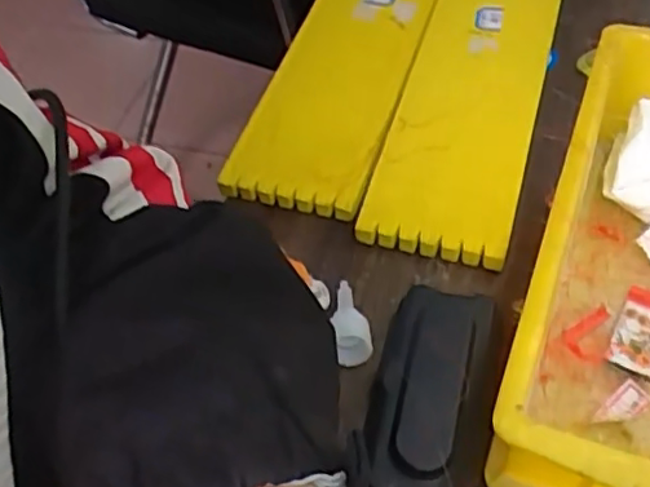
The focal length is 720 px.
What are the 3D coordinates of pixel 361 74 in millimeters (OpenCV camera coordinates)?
(28, -129, 548)

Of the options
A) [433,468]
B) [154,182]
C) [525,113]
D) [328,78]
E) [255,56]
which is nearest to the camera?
[433,468]

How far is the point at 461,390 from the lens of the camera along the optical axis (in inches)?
12.01

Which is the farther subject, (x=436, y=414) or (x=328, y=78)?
(x=328, y=78)

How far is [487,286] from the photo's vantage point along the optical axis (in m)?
0.362

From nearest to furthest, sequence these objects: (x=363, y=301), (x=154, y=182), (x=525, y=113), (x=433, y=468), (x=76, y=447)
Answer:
(x=76, y=447) → (x=433, y=468) → (x=154, y=182) → (x=363, y=301) → (x=525, y=113)

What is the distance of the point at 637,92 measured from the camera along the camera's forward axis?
1.260 ft

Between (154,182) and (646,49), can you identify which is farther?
(646,49)

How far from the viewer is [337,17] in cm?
51.6

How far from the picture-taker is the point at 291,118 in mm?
653

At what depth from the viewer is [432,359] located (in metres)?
0.316

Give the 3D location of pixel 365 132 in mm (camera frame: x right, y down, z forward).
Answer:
(33, -92, 598)

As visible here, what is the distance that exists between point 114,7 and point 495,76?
0.727 meters

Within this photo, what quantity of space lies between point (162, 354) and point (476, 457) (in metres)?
0.142

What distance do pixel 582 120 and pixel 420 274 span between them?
11.0cm

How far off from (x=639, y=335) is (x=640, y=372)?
0.065 ft

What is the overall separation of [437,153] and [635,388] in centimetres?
17.4

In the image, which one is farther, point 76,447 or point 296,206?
point 296,206

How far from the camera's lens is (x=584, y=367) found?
325 millimetres

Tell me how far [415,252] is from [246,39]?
0.577m

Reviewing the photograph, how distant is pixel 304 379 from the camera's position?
248 millimetres

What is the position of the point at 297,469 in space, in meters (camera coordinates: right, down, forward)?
(-0.008, 0.069, 0.219)

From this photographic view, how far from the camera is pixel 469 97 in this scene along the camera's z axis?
46.0 cm
